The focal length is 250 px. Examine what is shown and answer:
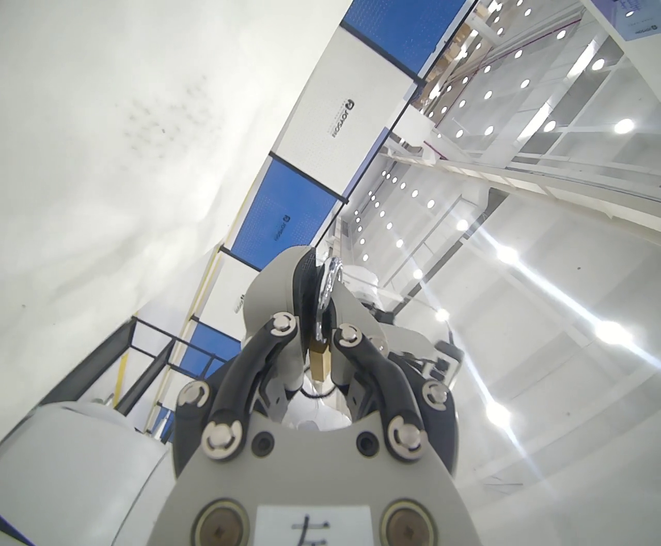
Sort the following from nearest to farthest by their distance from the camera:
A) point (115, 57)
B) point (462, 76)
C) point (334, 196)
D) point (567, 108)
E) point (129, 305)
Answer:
point (115, 57) → point (129, 305) → point (334, 196) → point (567, 108) → point (462, 76)

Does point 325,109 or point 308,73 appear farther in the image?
point 325,109

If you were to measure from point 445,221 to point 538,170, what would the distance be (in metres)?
3.368

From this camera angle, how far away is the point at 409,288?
403.87 inches

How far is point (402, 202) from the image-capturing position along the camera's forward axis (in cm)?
1204.7

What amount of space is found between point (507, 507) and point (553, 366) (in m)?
3.639

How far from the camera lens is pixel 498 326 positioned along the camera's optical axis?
739.6 centimetres

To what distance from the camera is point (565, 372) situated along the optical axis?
567.1cm

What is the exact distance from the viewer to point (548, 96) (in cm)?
731.7

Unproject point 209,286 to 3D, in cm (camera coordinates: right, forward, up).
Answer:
(-187.9, 410.6, -22.8)

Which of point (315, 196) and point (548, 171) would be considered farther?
point (548, 171)

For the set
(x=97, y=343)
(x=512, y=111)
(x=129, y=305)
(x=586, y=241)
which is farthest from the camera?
(x=512, y=111)

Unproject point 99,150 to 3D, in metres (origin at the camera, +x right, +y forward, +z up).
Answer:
(-0.138, 0.144, 0.076)

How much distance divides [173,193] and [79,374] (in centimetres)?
218.0

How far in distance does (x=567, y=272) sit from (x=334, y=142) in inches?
296.52

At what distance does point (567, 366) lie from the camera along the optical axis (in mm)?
5683

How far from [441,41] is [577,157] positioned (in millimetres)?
7822

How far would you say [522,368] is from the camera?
6.469 m

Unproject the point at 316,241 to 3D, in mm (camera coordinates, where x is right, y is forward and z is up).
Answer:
(-77, 3347, 430)

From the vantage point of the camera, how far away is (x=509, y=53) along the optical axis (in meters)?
9.287

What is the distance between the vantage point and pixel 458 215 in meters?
9.833

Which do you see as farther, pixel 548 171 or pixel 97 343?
pixel 548 171

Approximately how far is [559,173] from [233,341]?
9.876 metres
